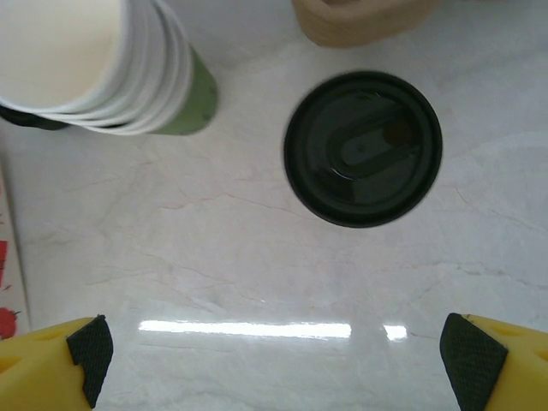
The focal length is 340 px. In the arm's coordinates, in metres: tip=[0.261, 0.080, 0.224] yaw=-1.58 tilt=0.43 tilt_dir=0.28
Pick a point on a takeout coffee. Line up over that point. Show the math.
Takeout coffee: pixel (364, 148)
Where the gripper would land: (305, 234)
Error right in the image ≈ 0.036 m
Error up in the image ≈ 0.062 m
Image right, in the arm's axes = (cos(yaw), sin(yaw)) = (cos(-1.58), sin(-1.58)) = (-0.009, -1.000)
Image up, in the arm's axes = (-sin(yaw), cos(yaw)) = (1.000, -0.009)
Move = error right × image right + error up × image up = 0.036 × (-0.009, -1.000) + 0.062 × (1.000, -0.009) = (0.062, -0.037) m
New position = tip + move = (0.261, 0.080) + (0.062, -0.037) = (0.323, 0.043) m
Distance to move = √(0.062² + (-0.037)²) = 0.072 m
Lined up before moving (within 0.02 m)? 0.072 ≥ 0.02, so no
